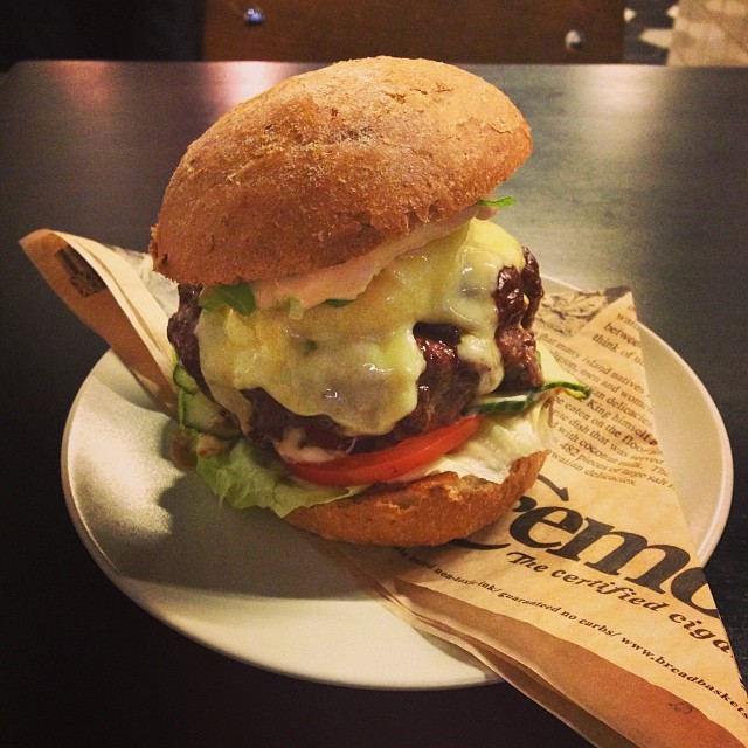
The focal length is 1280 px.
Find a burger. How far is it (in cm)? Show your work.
Position in the image: (360, 306)
Opposite edges: (336, 64), (385, 541)
Span in pixels = √((385 − 336)² + (541 − 64)²) = 480 px
Physical span ≈ 13.2 cm
Distance = focal length × physical span ÷ span in pixels = 1280 × 13.2 ÷ 480 = 35.2 cm
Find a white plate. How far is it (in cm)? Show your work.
Position in the image: (277, 560)
Opposite edges: (90, 551), (726, 513)
Span in pixels = √((726 − 90)² + (551 − 513)²) = 637 px
Physical span ≈ 17.9 cm
Distance = focal length × physical span ÷ span in pixels = 1280 × 17.9 ÷ 637 = 36.0 cm
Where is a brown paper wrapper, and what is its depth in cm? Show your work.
Position in the image: (537, 565)
Opposite edges: (40, 231), (747, 699)
Span in pixels = √((747 − 40)² + (699 − 231)²) = 848 px
Physical span ≈ 23.2 cm
Distance = focal length × physical span ÷ span in pixels = 1280 × 23.2 ÷ 848 = 35.0 cm
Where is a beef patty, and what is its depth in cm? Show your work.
Position in the image: (431, 385)
Opposite edges: (207, 392), (533, 350)
Span in pixels = √((533 − 207)² + (392 − 350)²) = 329 px
Physical span ≈ 9.3 cm
Distance = focal length × physical span ÷ span in pixels = 1280 × 9.3 ÷ 329 = 36.2 cm
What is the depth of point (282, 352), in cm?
35.5
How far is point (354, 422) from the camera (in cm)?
35.4
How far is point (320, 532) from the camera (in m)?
0.368
